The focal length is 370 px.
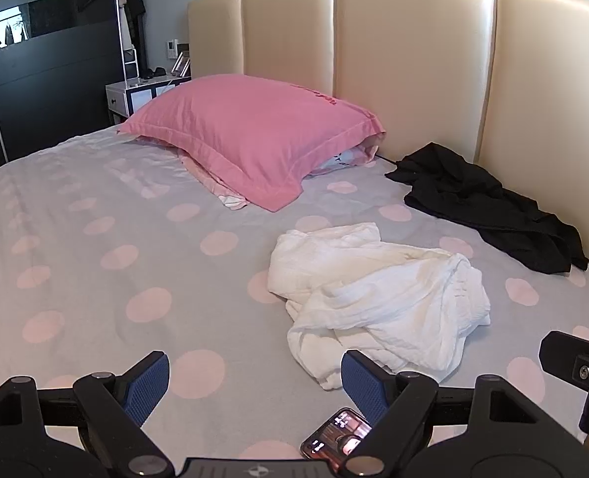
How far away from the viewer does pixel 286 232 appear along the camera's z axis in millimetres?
653

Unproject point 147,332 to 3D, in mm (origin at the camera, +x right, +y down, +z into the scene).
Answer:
(-199, 125, 466)

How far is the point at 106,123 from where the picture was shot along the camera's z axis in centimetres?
219.5

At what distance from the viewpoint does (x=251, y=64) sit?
4.342 feet

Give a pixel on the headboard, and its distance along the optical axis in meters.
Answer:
(404, 63), 0.856 meters

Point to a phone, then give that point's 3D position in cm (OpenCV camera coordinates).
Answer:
(337, 437), at (4.7, 19.7, 33.5)

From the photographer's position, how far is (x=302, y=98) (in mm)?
944

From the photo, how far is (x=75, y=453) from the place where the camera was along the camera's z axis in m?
0.055

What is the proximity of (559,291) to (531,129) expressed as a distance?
13.72 inches

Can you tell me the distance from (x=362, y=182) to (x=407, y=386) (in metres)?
0.825

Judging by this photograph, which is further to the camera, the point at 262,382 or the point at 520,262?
the point at 520,262

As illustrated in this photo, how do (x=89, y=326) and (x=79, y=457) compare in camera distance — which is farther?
(x=89, y=326)

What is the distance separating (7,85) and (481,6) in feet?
8.068

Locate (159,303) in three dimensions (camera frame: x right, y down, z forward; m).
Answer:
(-0.199, 0.094, 0.518)

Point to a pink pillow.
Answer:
(255, 142)

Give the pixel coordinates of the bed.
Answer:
[8, 246]

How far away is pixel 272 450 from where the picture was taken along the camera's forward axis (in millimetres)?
322

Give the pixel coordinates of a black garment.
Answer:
[488,207]

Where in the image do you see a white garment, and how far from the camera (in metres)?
[374,296], 0.446 metres

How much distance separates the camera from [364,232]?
2.142 feet

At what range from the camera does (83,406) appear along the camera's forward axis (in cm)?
7.5

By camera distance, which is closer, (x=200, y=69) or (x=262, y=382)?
(x=262, y=382)

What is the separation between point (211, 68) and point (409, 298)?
1.452 m
